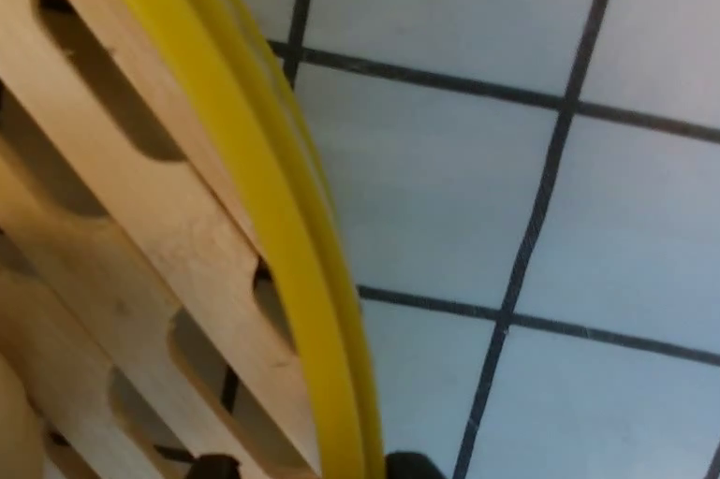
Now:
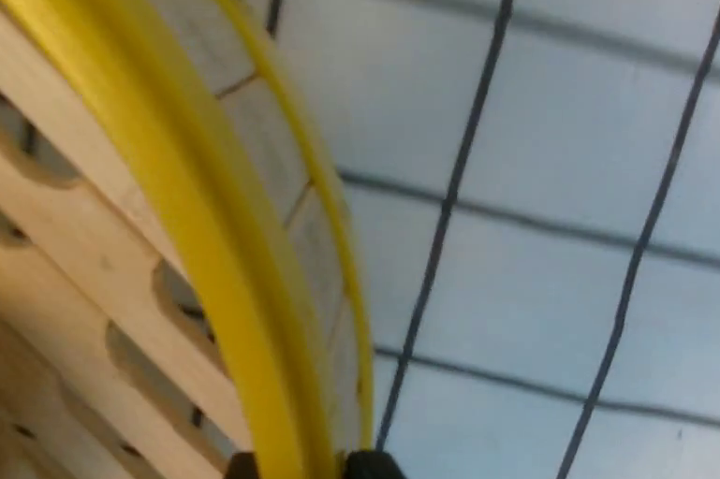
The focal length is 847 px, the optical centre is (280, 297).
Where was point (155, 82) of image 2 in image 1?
moved
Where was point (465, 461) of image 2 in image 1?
[557, 461]
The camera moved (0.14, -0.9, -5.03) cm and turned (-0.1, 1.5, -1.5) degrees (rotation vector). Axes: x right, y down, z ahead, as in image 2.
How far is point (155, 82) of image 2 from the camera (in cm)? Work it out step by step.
Match in image 1: it moved, so can't triangulate
Estimated depth ≈ 7.0 cm
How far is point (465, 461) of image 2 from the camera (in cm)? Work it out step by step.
Match in image 1: (557, 461)
Lens distortion: small
With the camera's turn undone = (557, 461) rotated by (0.1, -1.5, 1.5) degrees = (528, 465)
Shift in x = 528 - 465 = 63 px
Pixels from centre = 528 - 280 = 248 px
Depth = (focal length * move right - pixels from centre * move ahead) / shift = (847 * 0.14 - 248 * (-5.03)) / 63 = (118.58 - (-1247.44)) / 63 = 1366.02 / 63 = 21.7 cm
